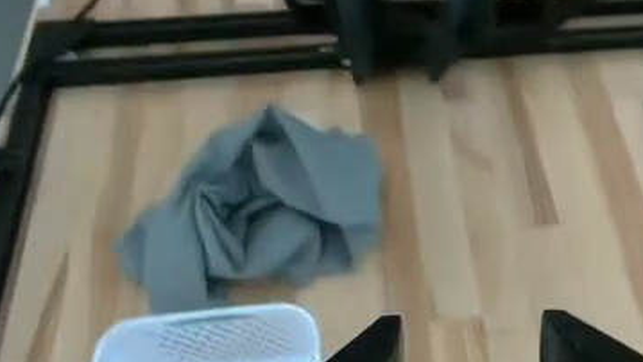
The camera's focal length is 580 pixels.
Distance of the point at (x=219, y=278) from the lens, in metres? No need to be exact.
Its depth is about 0.48 m.

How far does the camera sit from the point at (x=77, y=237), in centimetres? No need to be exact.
Somewhere near 56 cm.

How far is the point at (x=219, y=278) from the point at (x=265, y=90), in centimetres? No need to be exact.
About 23 cm apart.

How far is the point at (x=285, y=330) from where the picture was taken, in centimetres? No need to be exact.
The point at (x=285, y=330) sits about 43 cm away.

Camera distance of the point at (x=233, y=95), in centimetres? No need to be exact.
Its depth is about 64 cm.

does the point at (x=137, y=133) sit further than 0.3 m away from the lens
yes

